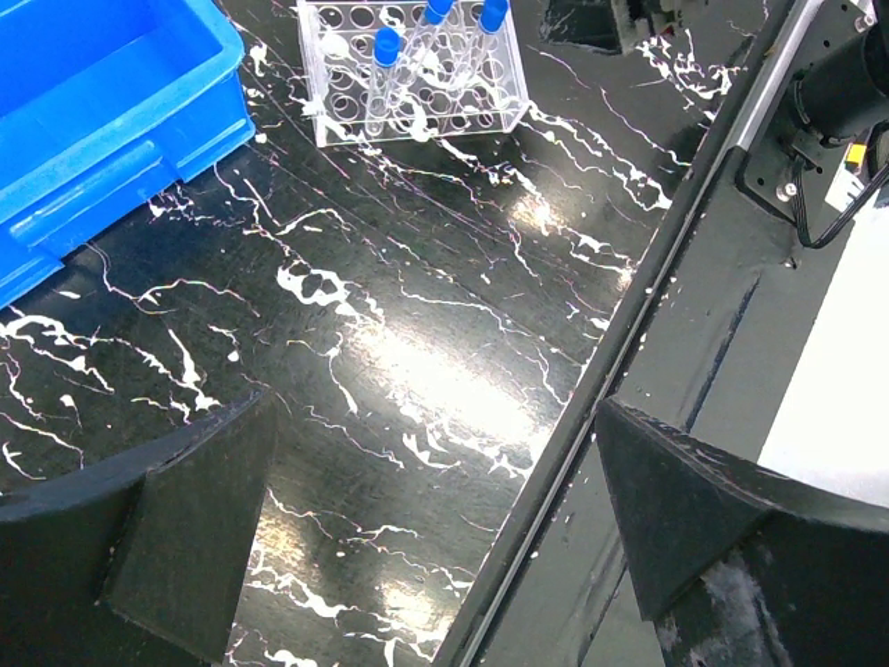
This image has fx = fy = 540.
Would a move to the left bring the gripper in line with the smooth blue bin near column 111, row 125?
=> yes
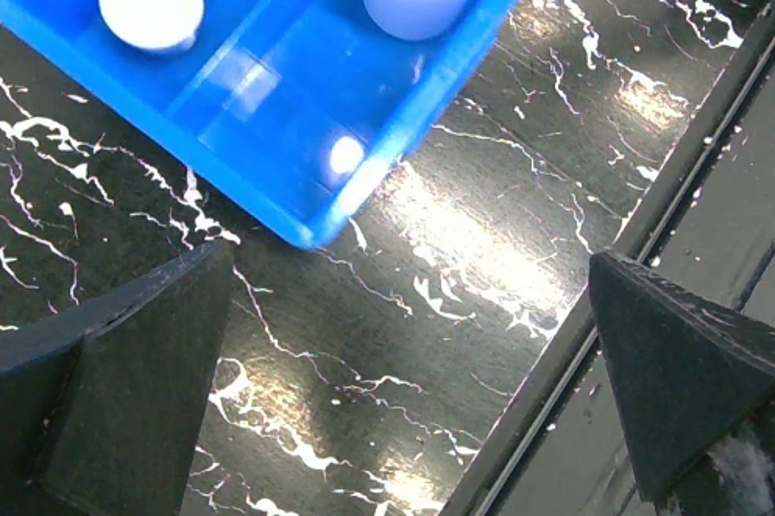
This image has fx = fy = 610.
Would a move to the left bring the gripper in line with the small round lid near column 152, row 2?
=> yes
